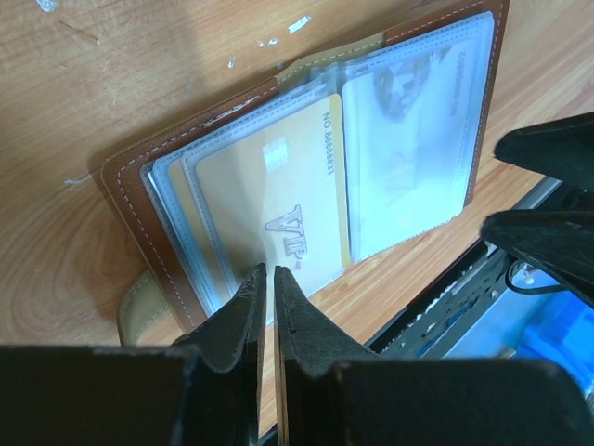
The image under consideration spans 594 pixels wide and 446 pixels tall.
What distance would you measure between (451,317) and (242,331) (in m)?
0.339

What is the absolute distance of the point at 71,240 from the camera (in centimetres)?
10.5

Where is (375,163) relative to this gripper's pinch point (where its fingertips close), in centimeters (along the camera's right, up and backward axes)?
(4.0, 4.2, -0.8)

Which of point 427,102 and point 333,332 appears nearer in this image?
point 333,332

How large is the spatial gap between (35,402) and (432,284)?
32.8cm

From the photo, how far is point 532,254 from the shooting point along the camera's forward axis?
0.144 metres

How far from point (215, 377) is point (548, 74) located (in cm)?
30.6

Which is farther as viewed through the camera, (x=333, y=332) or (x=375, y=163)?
(x=375, y=163)

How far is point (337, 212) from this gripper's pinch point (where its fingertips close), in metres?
0.036

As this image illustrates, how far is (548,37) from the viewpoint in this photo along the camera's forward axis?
0.243m

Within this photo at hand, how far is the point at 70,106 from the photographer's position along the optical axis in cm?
9.1

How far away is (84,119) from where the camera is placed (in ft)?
0.309

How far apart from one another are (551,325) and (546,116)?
523mm

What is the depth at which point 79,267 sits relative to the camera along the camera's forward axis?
110 mm

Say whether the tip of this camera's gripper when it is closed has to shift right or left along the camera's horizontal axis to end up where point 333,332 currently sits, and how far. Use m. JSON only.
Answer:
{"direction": "right", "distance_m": 0.018}

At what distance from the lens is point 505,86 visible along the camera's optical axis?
0.775ft

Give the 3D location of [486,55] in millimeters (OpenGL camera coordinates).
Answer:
(72, 64, -157)

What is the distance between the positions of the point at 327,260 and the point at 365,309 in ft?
0.298

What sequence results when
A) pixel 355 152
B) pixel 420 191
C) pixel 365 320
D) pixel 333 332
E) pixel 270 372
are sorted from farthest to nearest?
pixel 365 320
pixel 270 372
pixel 420 191
pixel 355 152
pixel 333 332

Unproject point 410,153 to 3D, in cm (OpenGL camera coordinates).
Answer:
(4.6, 2.8, -16.5)

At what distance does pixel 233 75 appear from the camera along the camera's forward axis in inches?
4.58

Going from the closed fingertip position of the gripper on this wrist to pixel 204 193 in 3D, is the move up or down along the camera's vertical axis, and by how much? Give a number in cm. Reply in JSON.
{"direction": "up", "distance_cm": 2.8}

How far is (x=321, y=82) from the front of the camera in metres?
0.126

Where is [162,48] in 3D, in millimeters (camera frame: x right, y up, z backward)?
(-34, 44, -99)

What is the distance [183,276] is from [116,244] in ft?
0.079

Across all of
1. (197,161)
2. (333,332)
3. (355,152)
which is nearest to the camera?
(333,332)

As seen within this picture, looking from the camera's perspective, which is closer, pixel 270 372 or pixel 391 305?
pixel 270 372
